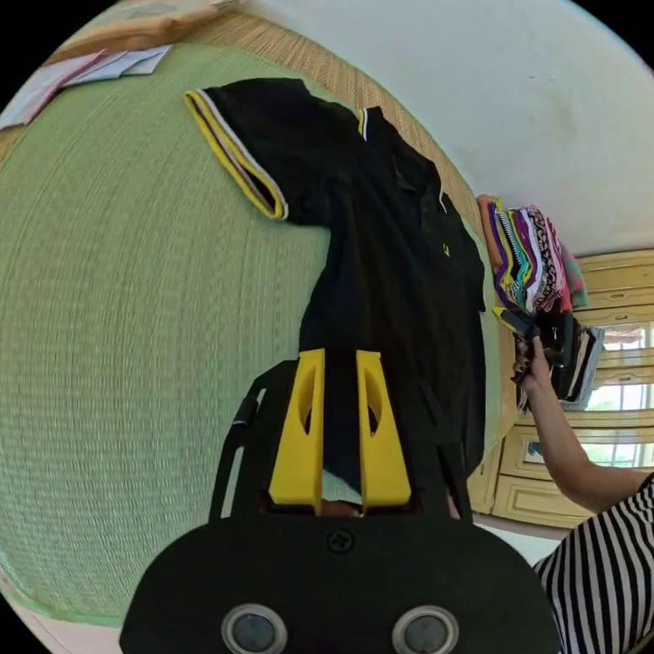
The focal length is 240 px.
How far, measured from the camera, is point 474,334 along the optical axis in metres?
0.46

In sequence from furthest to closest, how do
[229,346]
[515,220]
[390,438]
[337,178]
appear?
[515,220] > [337,178] > [229,346] > [390,438]

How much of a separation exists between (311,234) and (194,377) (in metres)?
0.16

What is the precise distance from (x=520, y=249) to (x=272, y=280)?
0.86m

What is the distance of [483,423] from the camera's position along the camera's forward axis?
0.46 metres

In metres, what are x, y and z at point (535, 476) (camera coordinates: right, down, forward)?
(1.302, 0.880, 0.921)

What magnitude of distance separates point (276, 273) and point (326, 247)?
6.5cm

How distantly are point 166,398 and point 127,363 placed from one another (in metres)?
0.03

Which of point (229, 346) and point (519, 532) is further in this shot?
point (519, 532)

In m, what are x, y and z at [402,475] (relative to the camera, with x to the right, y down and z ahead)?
(0.022, 0.043, 0.059)

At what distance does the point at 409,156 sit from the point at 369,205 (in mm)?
224

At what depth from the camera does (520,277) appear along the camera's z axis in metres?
0.64

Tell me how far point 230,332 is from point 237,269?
0.05m

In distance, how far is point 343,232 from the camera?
23.9cm

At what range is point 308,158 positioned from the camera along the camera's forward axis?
22.5 cm

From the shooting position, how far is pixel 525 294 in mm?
656

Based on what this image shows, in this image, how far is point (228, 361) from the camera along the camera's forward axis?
162 millimetres

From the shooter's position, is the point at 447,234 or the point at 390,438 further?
the point at 447,234

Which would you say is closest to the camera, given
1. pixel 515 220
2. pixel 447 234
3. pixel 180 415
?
pixel 180 415

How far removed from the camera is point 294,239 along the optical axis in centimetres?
21.3

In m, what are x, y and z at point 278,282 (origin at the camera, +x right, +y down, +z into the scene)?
(-0.040, -0.038, 0.197)

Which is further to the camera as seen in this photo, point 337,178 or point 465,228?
point 465,228

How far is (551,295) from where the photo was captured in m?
0.60
